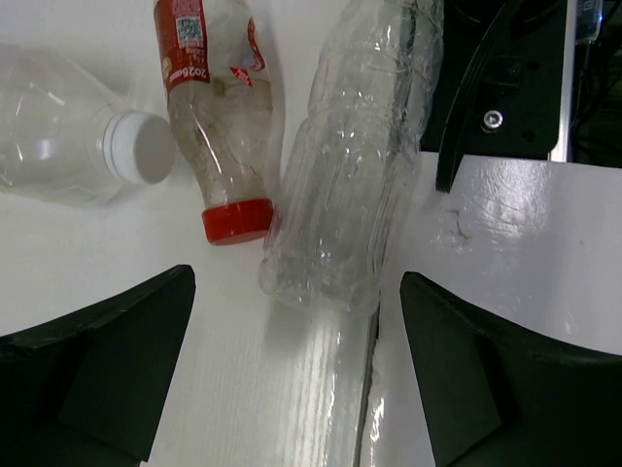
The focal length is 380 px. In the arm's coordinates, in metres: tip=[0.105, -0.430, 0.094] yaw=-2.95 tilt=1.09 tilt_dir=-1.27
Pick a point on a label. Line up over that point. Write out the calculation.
Label: at (180, 18)
Going straight down, the gripper lands at: (326, 291)
Error right in the image ≈ -0.071 m
Error up in the image ≈ 0.142 m
Image right, in the arm's axes = (cos(yaw), sin(yaw)) = (cos(-2.95), sin(-2.95)) = (-0.982, -0.190)
Image up, in the arm's axes = (-sin(yaw), cos(yaw)) = (0.190, -0.982)
Move = error right × image right + error up × image up = -0.071 × (-0.982, -0.190) + 0.142 × (0.190, -0.982) = (0.097, -0.126) m
New position = tip + move = (0.105, -0.430) + (0.097, -0.126) = (0.202, -0.556) m
Length of the move = √(0.097² + (-0.126)²) = 0.159 m
Lined up before the move (within 0.02 m)? 0.159 ≥ 0.02, so no
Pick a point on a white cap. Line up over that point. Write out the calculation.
White cap: at (139, 140)
Going straight down, the gripper lands at: (326, 291)
Error right in the image ≈ -0.091 m
Error up in the image ≈ 0.075 m
Image right, in the arm's axes = (cos(yaw), sin(yaw)) = (cos(-2.95), sin(-2.95)) = (-0.982, -0.190)
Image up, in the arm's axes = (-sin(yaw), cos(yaw)) = (0.190, -0.982)
Move = error right × image right + error up × image up = -0.091 × (-0.982, -0.190) + 0.075 × (0.190, -0.982) = (0.104, -0.056) m
New position = tip + move = (0.105, -0.430) + (0.104, -0.056) = (0.209, -0.486) m
Length of the move = √(0.104² + (-0.056)²) = 0.118 m
Lined up before the move (within 0.02 m)? 0.118 ≥ 0.02, so no
